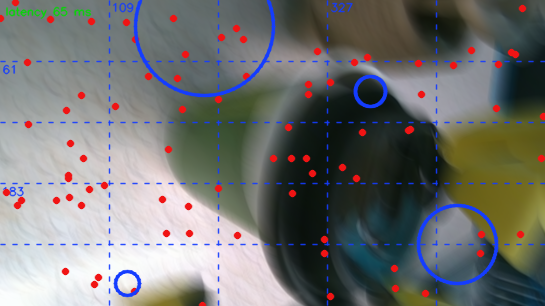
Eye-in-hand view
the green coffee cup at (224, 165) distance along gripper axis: 2.3 in
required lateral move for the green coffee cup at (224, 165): Left
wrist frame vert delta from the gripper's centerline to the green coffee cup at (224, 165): Up by 0.5 in
